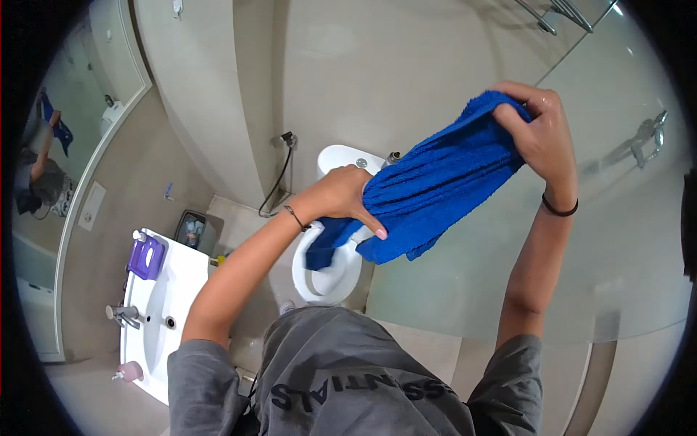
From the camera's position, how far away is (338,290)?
1169 mm

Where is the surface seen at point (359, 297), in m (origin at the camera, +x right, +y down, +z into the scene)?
(0.022, 0.523, 1.558)

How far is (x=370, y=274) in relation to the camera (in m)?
1.588

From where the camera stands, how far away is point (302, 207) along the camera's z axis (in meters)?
0.303

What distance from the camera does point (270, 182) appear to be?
1.337 metres

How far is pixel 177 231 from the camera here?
3.417ft

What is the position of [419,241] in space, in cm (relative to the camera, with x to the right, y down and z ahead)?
(9.2, 2.5, 31.7)

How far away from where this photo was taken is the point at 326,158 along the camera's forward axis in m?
0.905

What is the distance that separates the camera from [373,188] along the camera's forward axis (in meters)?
0.324

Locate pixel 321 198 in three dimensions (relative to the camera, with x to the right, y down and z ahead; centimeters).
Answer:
(-4.9, -3.6, 30.9)

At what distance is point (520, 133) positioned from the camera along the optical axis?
142 mm

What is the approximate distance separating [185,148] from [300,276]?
3.069 ft

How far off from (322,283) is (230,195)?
2.730ft

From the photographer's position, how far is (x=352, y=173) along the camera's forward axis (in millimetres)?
330
